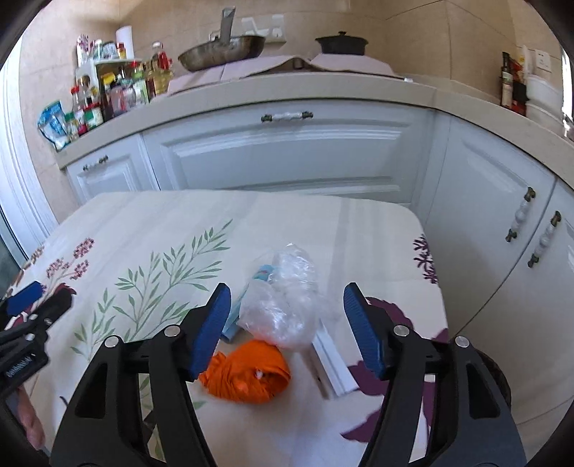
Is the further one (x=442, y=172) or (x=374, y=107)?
(x=442, y=172)

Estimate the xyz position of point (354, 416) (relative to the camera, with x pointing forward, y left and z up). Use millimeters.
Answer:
(100, -42, -118)

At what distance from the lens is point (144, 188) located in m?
0.55

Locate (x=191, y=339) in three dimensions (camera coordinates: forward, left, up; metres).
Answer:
(0.073, 0.037, -0.042)

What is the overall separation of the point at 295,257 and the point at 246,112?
42.2 centimetres

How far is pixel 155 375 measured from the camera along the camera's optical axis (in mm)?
49

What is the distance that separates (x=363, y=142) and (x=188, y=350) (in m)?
0.57

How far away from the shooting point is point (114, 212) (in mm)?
346

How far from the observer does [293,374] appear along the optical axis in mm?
130

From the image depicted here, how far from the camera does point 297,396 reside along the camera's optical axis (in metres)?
0.12

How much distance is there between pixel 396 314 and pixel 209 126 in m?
0.53

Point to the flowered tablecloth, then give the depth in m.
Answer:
(144, 230), 0.281 m

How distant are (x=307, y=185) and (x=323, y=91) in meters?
0.25

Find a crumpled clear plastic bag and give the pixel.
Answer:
(283, 305)

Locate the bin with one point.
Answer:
(497,374)

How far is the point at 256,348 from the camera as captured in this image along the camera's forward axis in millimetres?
112

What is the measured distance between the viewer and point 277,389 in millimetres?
107

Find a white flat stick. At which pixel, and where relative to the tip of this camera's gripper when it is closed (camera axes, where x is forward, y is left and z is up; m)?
(332, 366), offset (-0.006, -0.028, -0.051)

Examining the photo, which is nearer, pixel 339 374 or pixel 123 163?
pixel 339 374

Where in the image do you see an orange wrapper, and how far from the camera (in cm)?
(248, 374), 9.9 cm

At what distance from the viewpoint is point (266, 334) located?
0.12 metres

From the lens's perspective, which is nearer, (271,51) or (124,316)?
(124,316)
